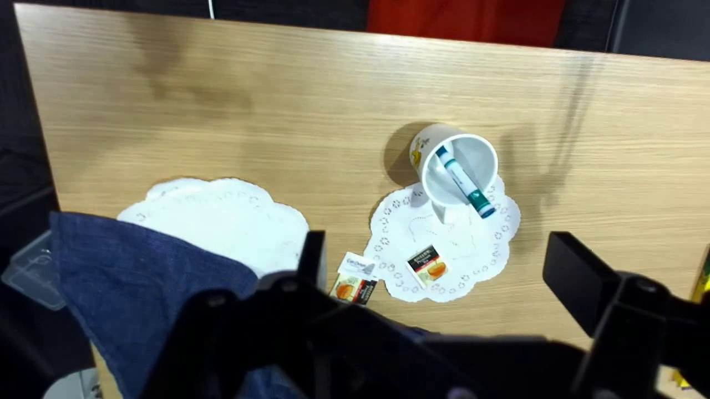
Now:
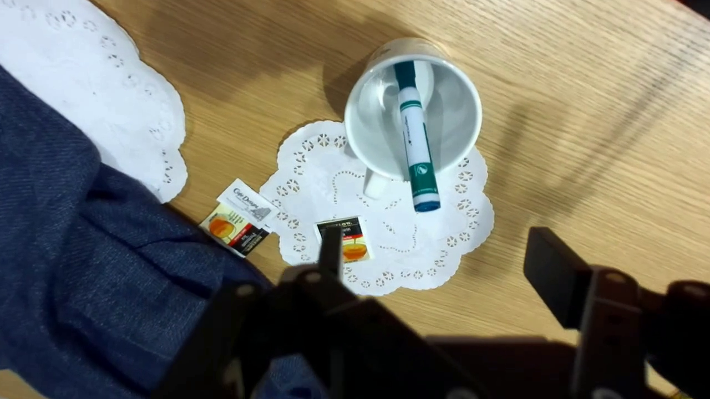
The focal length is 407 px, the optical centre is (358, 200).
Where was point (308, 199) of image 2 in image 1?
[396, 246]
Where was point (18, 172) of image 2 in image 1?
hidden
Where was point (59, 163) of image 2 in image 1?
[235, 289]
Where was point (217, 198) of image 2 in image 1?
[337, 271]
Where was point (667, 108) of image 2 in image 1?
[589, 102]
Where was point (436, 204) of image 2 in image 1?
[493, 209]
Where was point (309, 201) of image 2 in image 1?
[397, 247]
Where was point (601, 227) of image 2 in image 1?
[586, 186]
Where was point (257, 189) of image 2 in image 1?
[362, 254]
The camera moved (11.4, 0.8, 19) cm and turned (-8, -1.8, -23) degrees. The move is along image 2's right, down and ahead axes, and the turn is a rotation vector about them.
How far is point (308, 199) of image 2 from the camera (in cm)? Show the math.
Match in image 1: (396, 246)
Lens distortion: small
Without the rotation = (396, 246) rotated by (8, 1.8, 23) degrees = (399, 204)
Parallax in x = 399 - 308 = 91 px
Pixels from centre = 399 - 358 = 41 px
Depth = (focal length * move right - pixels from centre * move ahead) / parallax = (407 * 11.4 - 41 * 19) / 91 = (4639.8 - 779) / 91 = 3860.8 / 91 = 42.4 cm
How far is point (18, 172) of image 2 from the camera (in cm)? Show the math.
Match in image 1: hidden, so can't triangulate
Depth by eye ~ 40.7 cm
